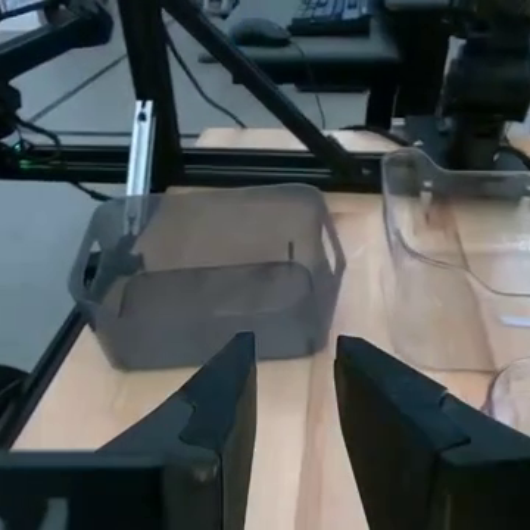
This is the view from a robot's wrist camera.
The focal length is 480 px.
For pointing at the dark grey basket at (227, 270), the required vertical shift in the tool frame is down.
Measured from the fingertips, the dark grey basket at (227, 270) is 35 centimetres away.
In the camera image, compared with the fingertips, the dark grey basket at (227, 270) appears higher.
